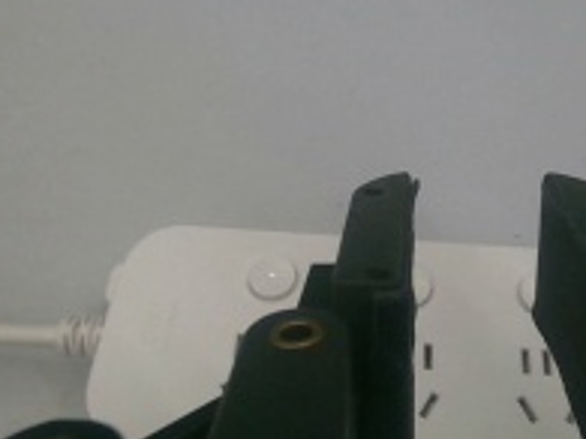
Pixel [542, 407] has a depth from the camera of 0.181 m.
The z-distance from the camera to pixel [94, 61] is 0.299 m.
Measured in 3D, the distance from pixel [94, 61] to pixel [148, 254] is 0.124 m.
